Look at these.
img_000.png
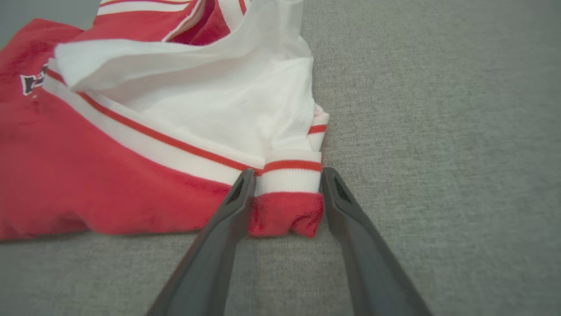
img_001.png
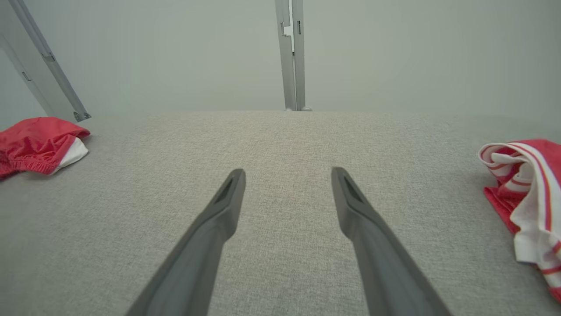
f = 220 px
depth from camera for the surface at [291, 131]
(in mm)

358 millimetres

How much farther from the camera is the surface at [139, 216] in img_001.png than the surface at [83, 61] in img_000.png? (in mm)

139 millimetres

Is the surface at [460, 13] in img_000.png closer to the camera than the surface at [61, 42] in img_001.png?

yes

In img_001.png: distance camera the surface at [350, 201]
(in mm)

85 millimetres

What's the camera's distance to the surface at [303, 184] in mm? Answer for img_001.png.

248 millimetres

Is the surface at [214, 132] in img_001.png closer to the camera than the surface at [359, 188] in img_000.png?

no

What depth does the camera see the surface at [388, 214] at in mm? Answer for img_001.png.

207 millimetres

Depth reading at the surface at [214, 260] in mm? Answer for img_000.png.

64 millimetres

